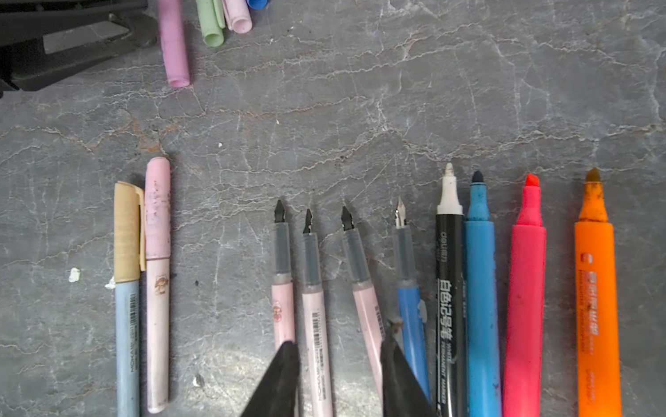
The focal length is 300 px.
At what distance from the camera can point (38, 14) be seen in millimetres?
133

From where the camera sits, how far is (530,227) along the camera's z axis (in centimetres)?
15.2

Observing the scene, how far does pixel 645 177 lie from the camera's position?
0.157 m

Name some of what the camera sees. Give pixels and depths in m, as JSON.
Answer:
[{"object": "lilac cap", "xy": [173, 36], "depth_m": 0.194}, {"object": "uncapped pens", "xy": [480, 300], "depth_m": 0.151}, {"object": "pale pink pen", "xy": [317, 336], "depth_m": 0.164}, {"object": "grey table", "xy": [499, 69], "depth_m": 0.172}, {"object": "green cap", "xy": [207, 4], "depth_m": 0.190}]

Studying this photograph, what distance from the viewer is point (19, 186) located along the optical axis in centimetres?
21.2

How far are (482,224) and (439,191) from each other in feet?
0.094

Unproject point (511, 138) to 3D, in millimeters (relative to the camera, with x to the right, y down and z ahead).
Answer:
(101, -37, 168)

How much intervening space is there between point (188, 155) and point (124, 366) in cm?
12.1

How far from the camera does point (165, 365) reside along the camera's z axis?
0.179 metres

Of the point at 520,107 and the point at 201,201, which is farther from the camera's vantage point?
the point at 201,201

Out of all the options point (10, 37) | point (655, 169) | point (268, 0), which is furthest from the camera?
point (268, 0)

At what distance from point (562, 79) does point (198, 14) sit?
0.745 ft

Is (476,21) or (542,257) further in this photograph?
(476,21)

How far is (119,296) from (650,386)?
0.282 metres

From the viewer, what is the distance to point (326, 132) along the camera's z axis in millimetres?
183

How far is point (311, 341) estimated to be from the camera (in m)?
0.164

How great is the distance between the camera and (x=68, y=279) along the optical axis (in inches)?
7.86

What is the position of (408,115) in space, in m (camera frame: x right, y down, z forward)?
(0.045, -0.052, 0.177)
